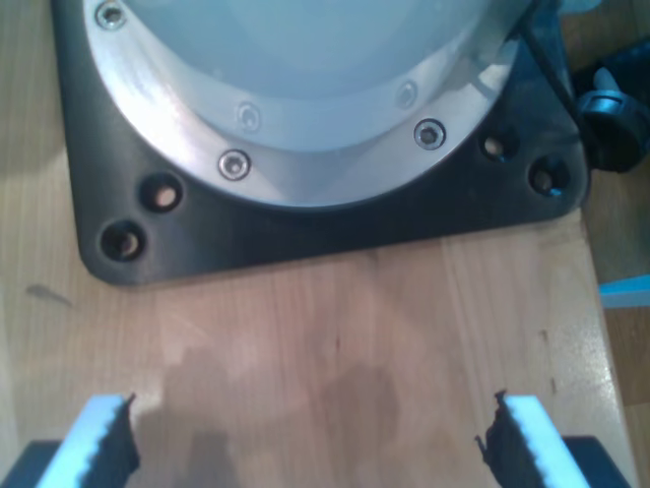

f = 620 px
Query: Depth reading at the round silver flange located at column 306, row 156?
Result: 14.2 cm
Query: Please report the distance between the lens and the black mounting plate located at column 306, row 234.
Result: 16.6 cm
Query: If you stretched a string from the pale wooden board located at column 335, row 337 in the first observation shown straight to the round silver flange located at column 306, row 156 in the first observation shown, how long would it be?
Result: 6.0 cm
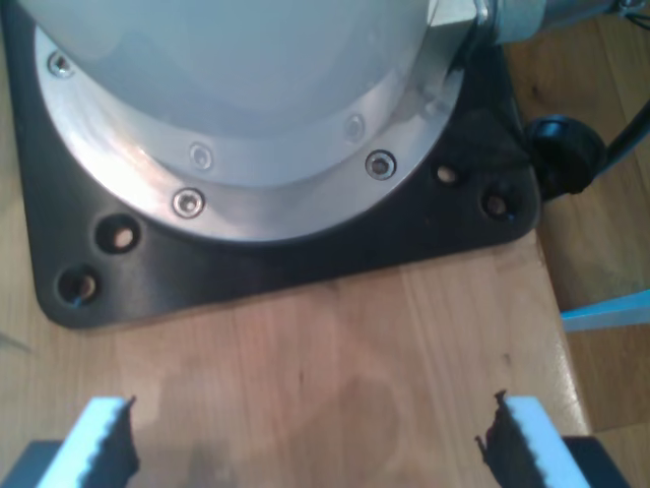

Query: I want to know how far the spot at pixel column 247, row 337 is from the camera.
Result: 17.9 cm
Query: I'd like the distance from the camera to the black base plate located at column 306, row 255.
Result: 16.8 cm
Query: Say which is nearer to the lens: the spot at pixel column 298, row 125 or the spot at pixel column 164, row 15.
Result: the spot at pixel column 164, row 15
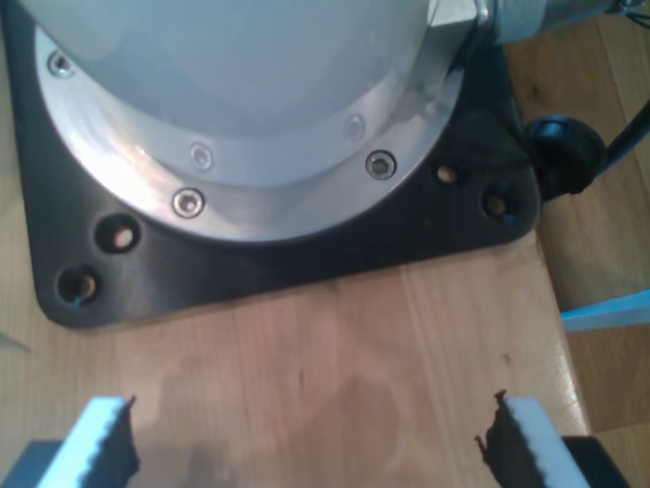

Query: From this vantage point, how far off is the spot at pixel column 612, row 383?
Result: 101.5 cm
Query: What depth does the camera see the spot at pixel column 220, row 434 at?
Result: 17.4 cm
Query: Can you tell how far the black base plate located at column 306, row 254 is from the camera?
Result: 16.9 cm
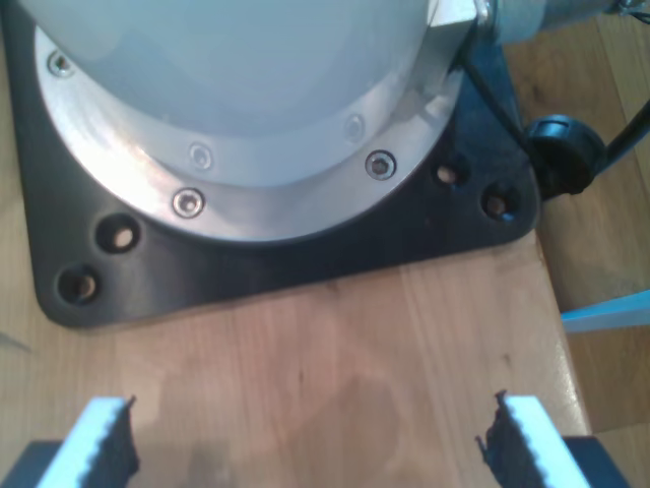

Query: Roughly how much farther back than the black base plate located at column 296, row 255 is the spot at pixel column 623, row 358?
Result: 85.3 cm
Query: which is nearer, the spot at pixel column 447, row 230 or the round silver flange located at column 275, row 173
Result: the round silver flange located at column 275, row 173
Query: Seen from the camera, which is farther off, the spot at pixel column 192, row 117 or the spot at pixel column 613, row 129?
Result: the spot at pixel column 613, row 129
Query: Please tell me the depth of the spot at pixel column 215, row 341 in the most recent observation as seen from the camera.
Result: 17.8 cm
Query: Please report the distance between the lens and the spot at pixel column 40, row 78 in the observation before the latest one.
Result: 16.9 cm
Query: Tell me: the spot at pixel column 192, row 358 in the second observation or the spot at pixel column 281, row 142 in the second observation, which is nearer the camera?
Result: the spot at pixel column 281, row 142 in the second observation
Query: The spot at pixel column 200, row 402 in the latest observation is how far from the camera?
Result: 17.5 cm
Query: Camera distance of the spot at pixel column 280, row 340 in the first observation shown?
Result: 17.8 cm
